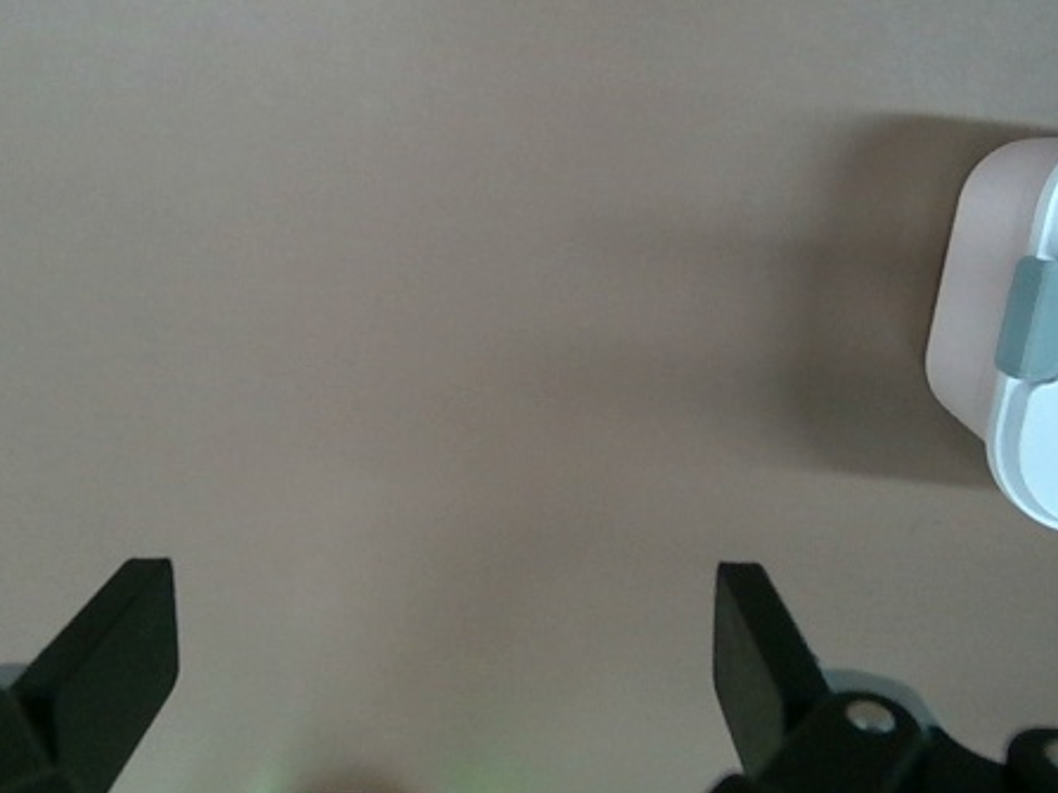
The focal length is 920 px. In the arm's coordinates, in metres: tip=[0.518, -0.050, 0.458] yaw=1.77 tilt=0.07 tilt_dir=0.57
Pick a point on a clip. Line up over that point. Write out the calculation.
Clip: at (1042, 323)
Where the gripper would land: (469, 252)
Offset right in the image: about 0.300 m
Offset up in the image: about -0.023 m
Image right, in the arm's axes = (cos(yaw), sin(yaw)) = (cos(1.77), sin(1.77)) = (-0.198, 0.980)
Image up, in the arm's axes = (-sin(yaw), cos(yaw)) = (-0.980, -0.198)
Move = offset right * image right + offset up * image up = 0.300 * (-0.198, 0.980) + (-0.023) * (-0.980, -0.198) = (-0.037, 0.299) m
Target = tip + move = (0.518, -0.050) + (-0.037, 0.299) = (0.481, 0.249) m
Length of the move = sqrt((-0.037)^2 + 0.299^2) = 0.301 m
Lined up already (within 0.02 m)? 0.301 >= 0.02, so no
